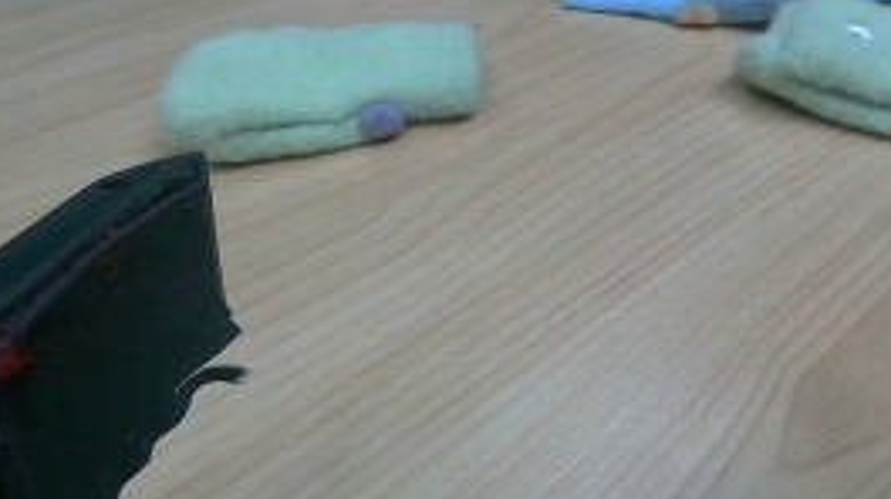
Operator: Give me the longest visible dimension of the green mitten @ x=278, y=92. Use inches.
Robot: close to 4.2 in
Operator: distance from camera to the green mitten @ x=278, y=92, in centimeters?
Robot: Close to 24.9 cm.
